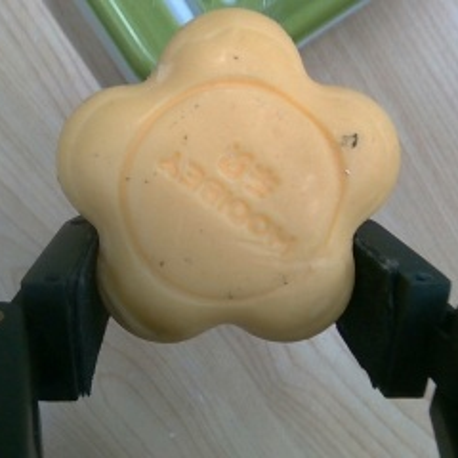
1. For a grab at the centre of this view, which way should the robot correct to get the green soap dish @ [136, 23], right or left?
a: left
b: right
a
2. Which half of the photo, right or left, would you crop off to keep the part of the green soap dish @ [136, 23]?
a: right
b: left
a
